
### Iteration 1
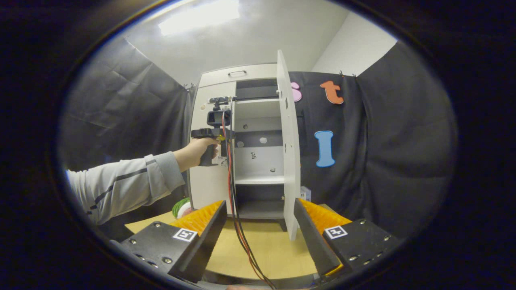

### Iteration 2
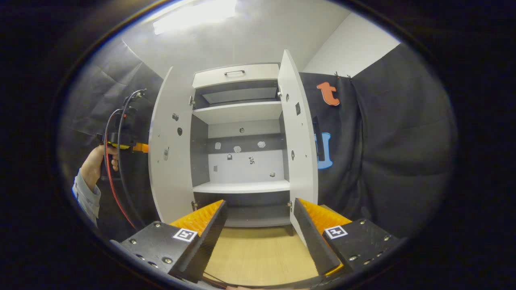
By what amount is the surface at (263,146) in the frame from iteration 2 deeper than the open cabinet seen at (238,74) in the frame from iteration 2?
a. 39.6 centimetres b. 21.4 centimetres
b
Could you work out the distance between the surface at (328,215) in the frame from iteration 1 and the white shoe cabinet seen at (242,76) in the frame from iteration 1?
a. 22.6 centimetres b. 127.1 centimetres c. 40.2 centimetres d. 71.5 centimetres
d
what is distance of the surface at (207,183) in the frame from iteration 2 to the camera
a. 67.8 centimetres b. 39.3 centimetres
a
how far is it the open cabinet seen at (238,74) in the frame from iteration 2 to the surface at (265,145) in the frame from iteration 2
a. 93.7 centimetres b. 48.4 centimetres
b
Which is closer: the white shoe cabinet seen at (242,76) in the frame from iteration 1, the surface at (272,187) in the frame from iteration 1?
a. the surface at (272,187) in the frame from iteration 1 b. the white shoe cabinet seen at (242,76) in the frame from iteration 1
b
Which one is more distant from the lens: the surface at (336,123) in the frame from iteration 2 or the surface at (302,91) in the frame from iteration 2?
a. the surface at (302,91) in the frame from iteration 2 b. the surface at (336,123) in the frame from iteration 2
b
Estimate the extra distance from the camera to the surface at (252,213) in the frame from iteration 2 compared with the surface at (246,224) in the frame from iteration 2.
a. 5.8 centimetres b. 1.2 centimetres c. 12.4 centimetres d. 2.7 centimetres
c
